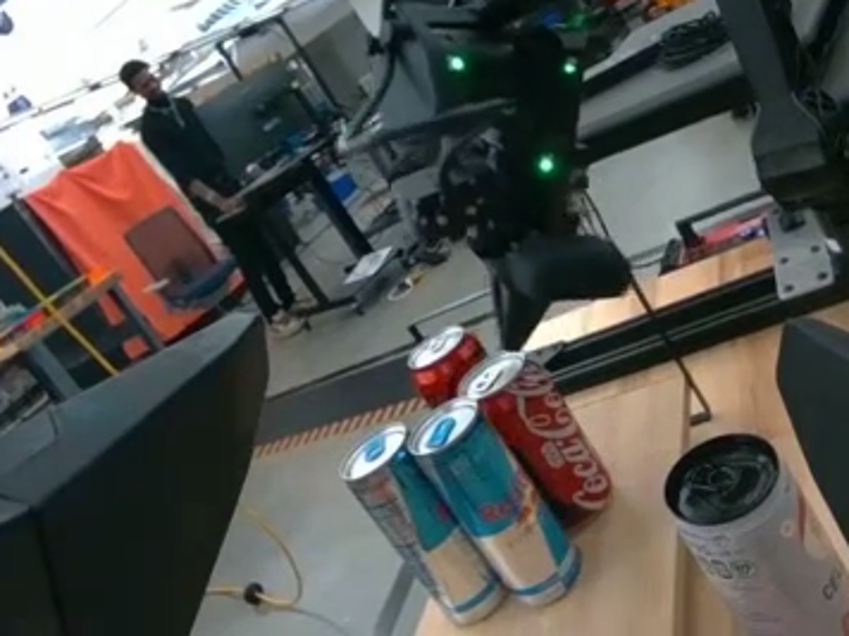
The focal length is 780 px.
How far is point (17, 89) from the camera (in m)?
4.633
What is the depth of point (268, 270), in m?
4.582
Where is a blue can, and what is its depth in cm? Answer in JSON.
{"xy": [387, 482], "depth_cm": 49.0}
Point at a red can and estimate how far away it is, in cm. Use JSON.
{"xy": [509, 382], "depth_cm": 51.3}
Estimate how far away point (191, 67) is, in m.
5.075
